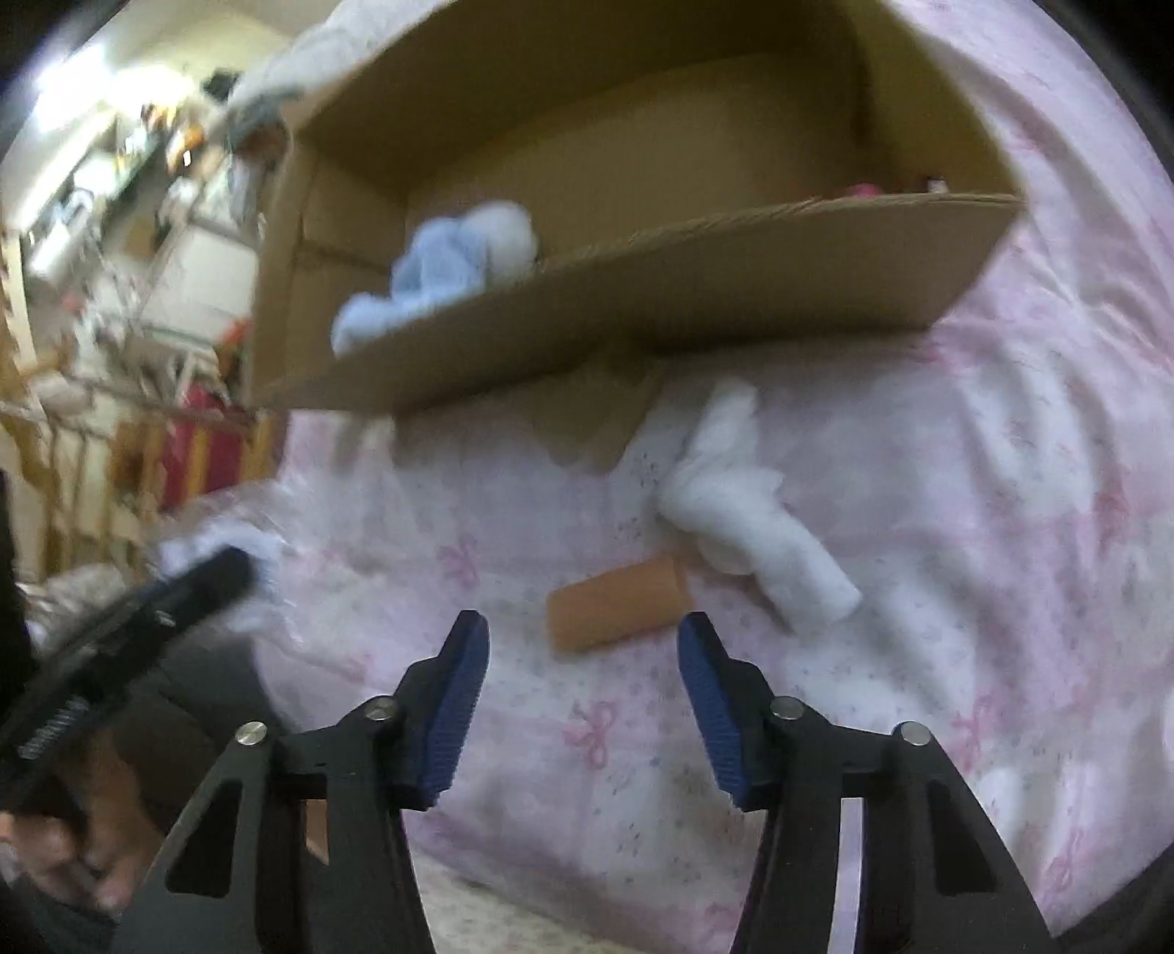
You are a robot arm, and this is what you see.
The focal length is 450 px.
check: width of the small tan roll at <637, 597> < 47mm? Yes.
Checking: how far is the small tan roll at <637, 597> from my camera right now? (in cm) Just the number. 14.3
